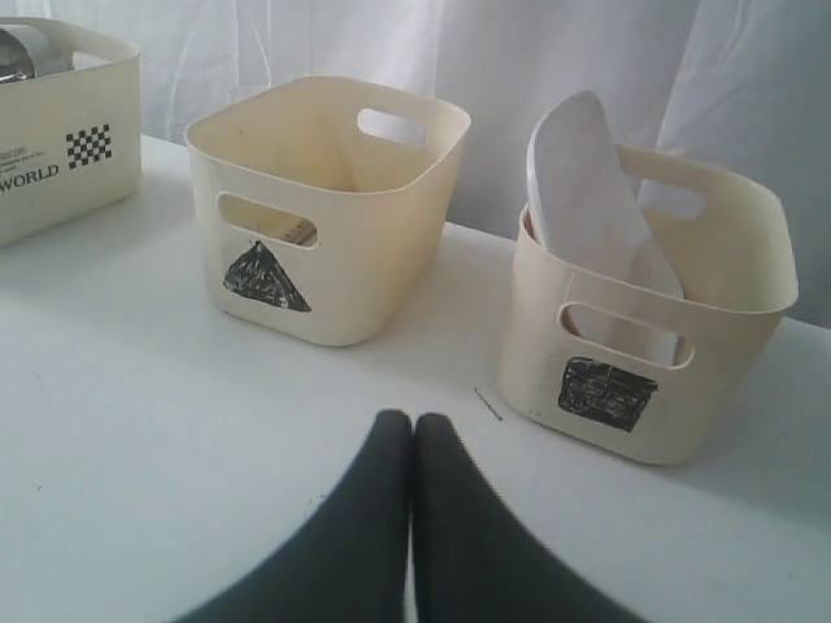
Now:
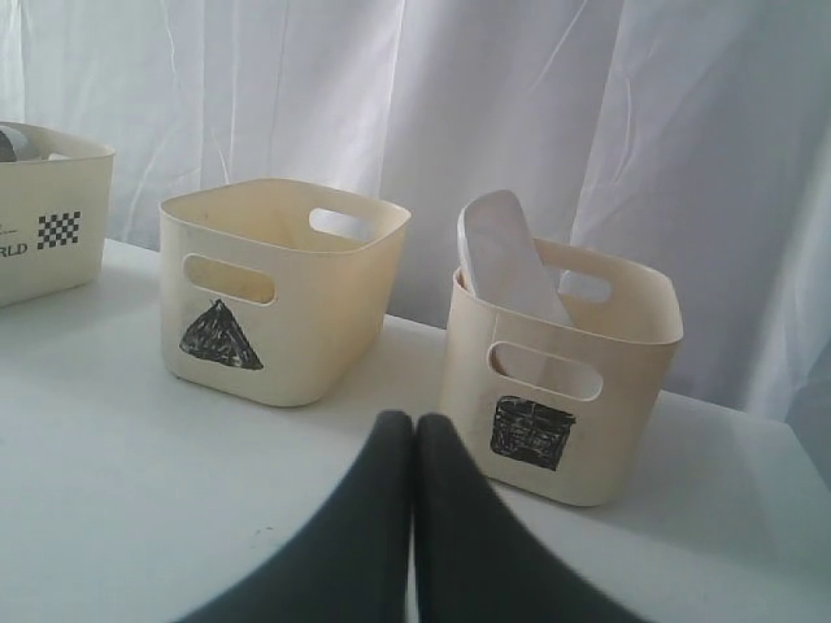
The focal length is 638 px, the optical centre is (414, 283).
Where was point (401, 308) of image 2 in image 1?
[463, 213]
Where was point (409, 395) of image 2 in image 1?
[472, 328]
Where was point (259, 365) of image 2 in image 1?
[306, 307]
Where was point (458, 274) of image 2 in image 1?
[526, 216]
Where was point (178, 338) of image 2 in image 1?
[221, 276]
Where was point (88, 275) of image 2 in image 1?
[129, 188]
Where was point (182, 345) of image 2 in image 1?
[225, 283]
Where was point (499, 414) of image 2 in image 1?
[569, 374]
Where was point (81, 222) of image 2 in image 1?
[112, 135]
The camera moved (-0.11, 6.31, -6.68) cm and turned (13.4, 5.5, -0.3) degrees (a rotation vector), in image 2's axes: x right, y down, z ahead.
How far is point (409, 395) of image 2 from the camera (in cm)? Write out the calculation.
Match in image 1: (472, 328)
Lens distortion: small
Without the rotation = (472, 328) rotated by (-13.4, -5.5, 0.3) degrees = (411, 483)
Parallax in y = 483 - 395 = 88 px
Pixels from centre = 483 - 283 = 200 px
Depth = (focal length · move down - pixels from centre · move ahead) / parallax = (638 · 6.31 - 200 · (-6.68)) / 88 = (4025.78 - (-1336)) / 88 = 5361.78 / 88 = 60.9 cm
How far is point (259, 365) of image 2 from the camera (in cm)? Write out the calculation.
Match in image 1: (306, 307)
Lens distortion: small
Without the rotation = (306, 307) rotated by (-13.4, -5.5, 0.3) degrees = (236, 462)
Parallax in y = 462 - 365 = 97 px
Pixels from centre = 462 - 283 = 179 px
Depth = (focal length · move down - pixels from centre · move ahead) / parallax = (638 · 6.31 - 179 · (-6.68)) / 97 = (4025.78 - (-1195.72)) / 97 = 5221.5 / 97 = 53.8 cm
